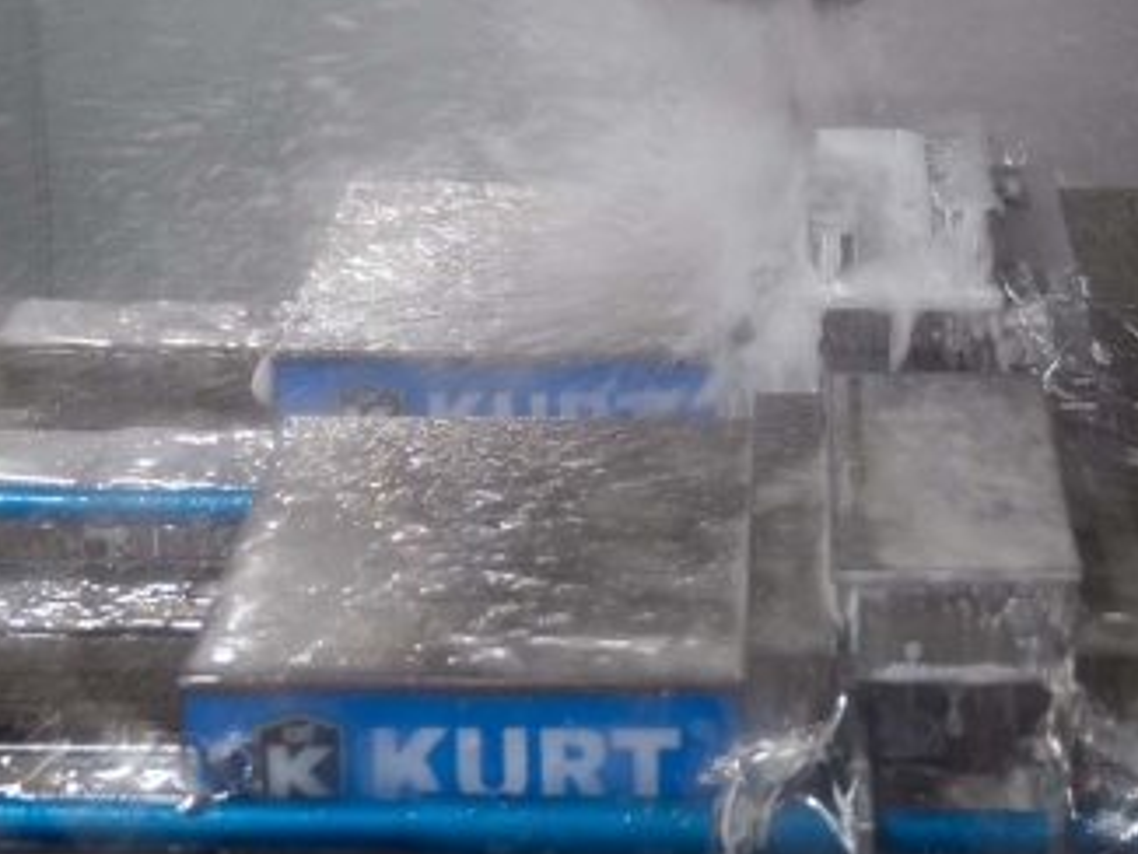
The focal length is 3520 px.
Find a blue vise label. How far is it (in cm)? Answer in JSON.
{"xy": [460, 743], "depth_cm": 97.2}
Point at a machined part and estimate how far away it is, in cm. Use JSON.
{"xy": [950, 530], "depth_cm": 97.3}
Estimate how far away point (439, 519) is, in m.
1.028
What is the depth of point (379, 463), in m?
1.058
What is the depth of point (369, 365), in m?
1.177
